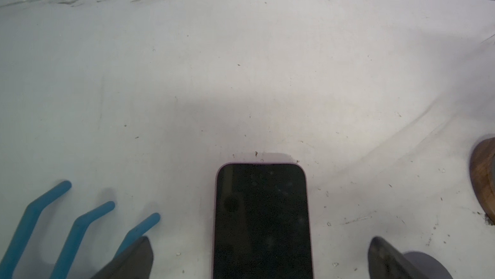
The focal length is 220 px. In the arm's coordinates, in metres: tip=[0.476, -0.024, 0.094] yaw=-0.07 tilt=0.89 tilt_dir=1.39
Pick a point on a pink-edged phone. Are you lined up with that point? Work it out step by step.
Pink-edged phone: at (261, 270)
Spot straight below the gripper: (251, 240)
Offset right in the image ≈ 0.008 m
Offset up in the image ≈ -0.018 m
Image right, in the arm's axes = (cos(yaw), sin(yaw)) = (cos(-0.07), sin(-0.07)) = (0.998, -0.070)
Image up, in the arm's axes = (-sin(yaw), cos(yaw)) = (0.070, 0.998)
Move = offset right × image right + offset up × image up = 0.008 × (0.998, -0.070) + (-0.018) × (0.070, 0.998) = (0.007, -0.019) m
Target = tip + move = (0.476, -0.024) + (0.007, -0.019) = (0.483, -0.043) m
Length of the move = √(0.007² + (-0.019)²) = 0.02025 m
Lined up (within 0.02 m)? 0.02025 ≥ 0.02, so no
